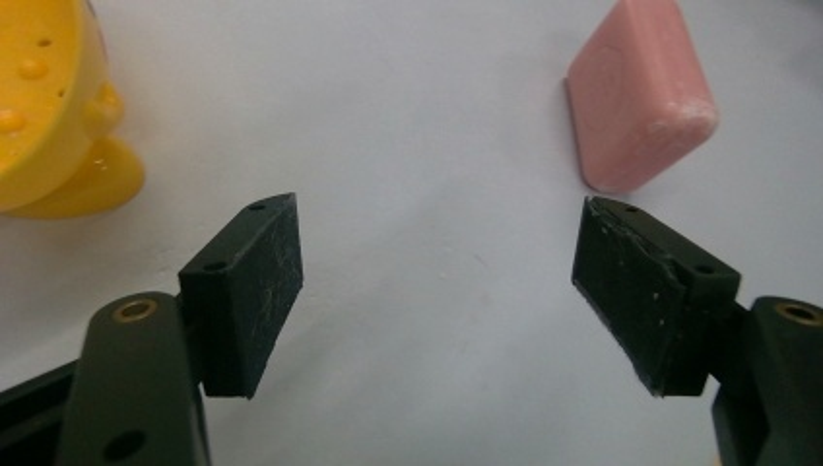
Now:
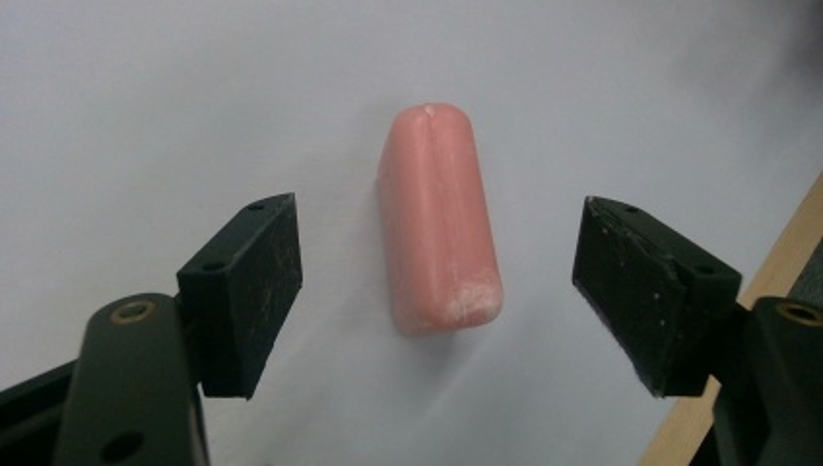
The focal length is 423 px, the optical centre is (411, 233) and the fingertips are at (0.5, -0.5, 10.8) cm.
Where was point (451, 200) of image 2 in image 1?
[674, 46]
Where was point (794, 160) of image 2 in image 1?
out of view
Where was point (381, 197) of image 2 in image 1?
[571, 86]
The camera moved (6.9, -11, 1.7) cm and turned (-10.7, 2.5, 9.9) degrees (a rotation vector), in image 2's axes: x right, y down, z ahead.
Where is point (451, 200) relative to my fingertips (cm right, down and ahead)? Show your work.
Match in image 1: (674, 46)
Lens distortion: small
With the camera's turn undone = (674, 46) rotated by (10.7, -2.5, -9.9) degrees = (632, -99)
Disparity in y = -99 - 200 = -299 px
Pixels from centre = -99 - 233 = -332 px
Depth = (focal length * move down - pixels from centre * move ahead) / disparity = (423 * (-11) - (-332) * 1.7) / (-299) = (-4653 - (-564.4)) / (-299) = -4088.6 / (-299) = 13.7 cm
Right of the camera = (x - centre x) * depth / focal length = (451 - 411) * 13.7 / 423 = 1.3 cm
Down from the camera = (y - centre y) * depth / focal length = (200 - 233) * 13.7 / 423 = -1.1 cm
Offset = (right, down, depth) - fingertips = (1.3, -1.1, 13.7) - (0.5, -0.5, 10.8) = (0.8, -0.6, 2.9) cm
Between the fingers? no
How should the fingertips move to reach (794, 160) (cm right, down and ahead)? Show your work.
Match in image 1: out of view, so can't triangulate
Depth by eye ≈ 24.2 cm
Right of the camera ≈ 22.2 cm
Down from the camera ≈ -4.2 cm
Offset = (right, down, depth) - fingertips = (22.2, -4.2, 24.2) - (0.5, -0.5, 10.8) = (21.7, -3.7, 13.4) cm
Between the fingers? no
